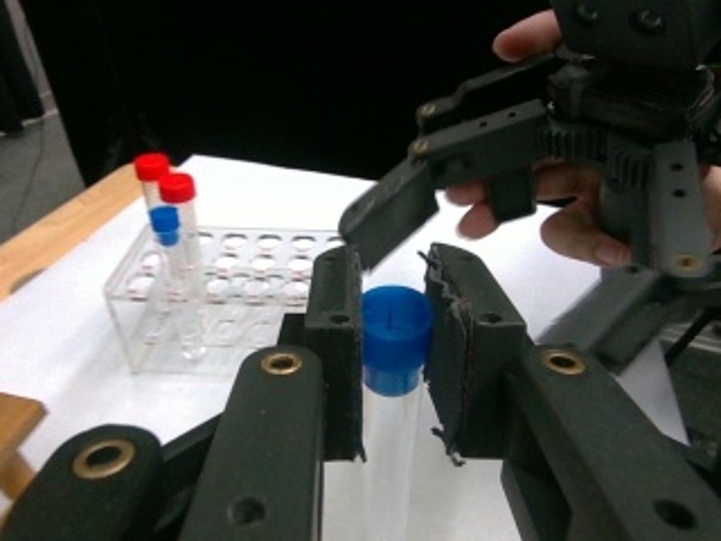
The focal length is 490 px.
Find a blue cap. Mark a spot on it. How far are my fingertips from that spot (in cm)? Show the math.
Where the fingertips would meet: pixel (391, 299), depth ≈ 11.2 cm
Blue cap: pixel (397, 309), depth ≈ 8.9 cm
Forward = object depth - fingertip depth = 8.9 - 11.2 = -2.3 cm
Right of the fingertips ≈ -0.1 cm
Down from the fingertips ≈ 0.0 cm
Total distance = √(forward² + right² + down²) = √((-2.3)² + (-0.1)² + 0.0²) = 2.3 cm
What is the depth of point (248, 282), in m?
0.307
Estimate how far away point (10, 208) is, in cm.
171.3
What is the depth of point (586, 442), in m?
0.051
